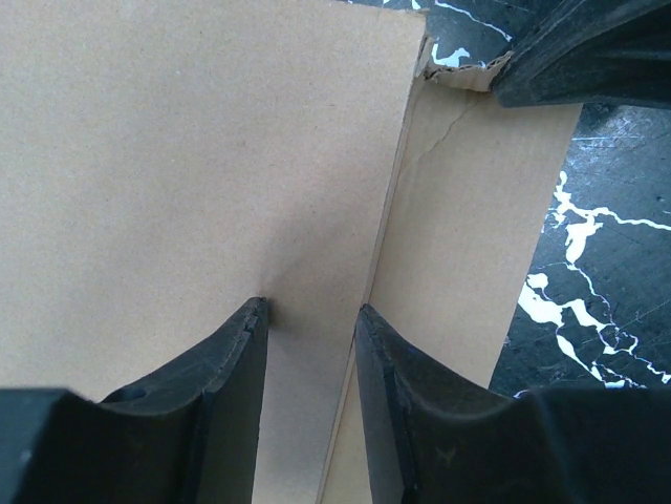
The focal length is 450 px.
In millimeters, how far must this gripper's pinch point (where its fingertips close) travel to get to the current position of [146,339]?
59

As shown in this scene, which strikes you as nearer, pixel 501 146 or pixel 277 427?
pixel 277 427

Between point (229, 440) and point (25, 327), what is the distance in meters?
0.12

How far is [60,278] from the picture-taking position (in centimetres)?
15.3

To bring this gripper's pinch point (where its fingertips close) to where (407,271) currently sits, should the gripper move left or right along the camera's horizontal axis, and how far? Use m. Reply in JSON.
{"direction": "right", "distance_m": 0.038}

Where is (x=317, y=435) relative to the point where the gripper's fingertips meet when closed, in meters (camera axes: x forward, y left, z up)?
(0.003, -0.002, -0.043)

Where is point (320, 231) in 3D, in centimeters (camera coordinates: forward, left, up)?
(13.6, 0.5, 0.6)

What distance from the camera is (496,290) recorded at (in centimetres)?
19.2

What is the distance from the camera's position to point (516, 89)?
0.14 meters

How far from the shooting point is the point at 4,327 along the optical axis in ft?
0.53

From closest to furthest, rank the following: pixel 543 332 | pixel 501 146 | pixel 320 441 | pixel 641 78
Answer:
pixel 641 78 → pixel 320 441 → pixel 501 146 → pixel 543 332

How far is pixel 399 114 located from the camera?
0.409 feet

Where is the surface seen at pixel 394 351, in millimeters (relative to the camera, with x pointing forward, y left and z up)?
(99, -13, -21)

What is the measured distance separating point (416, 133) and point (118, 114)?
0.352 feet

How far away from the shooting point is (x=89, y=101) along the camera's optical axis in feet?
0.45

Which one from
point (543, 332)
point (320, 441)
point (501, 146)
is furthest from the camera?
point (543, 332)

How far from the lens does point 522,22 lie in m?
0.17

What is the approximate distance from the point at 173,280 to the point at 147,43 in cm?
7.3

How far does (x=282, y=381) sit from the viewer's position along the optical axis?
150 mm

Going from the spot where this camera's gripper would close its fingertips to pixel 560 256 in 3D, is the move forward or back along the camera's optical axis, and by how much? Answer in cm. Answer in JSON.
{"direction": "forward", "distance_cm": 4.2}

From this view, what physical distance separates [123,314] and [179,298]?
23 mm

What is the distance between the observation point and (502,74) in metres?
0.15

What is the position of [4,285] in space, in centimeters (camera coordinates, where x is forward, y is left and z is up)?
(15.6, 11.9, -1.2)

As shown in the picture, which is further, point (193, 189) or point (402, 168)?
point (402, 168)

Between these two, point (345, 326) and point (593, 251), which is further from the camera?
point (593, 251)

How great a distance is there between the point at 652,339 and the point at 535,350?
47 mm

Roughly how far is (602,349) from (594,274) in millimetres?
34
